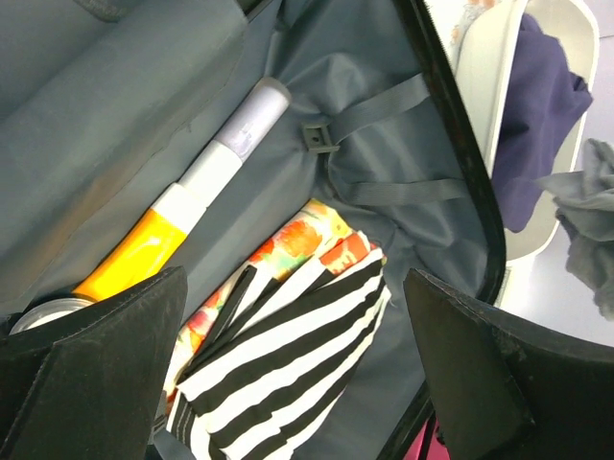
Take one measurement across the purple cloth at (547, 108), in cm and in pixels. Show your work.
Real span: about 26.3 cm
Edges: (525, 226), (559, 44)
Span in the image = sqrt((559 - 525)^2 + (226 - 44)^2) = 185 px
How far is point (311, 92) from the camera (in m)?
0.32
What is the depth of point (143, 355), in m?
0.11
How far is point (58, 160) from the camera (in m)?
0.16
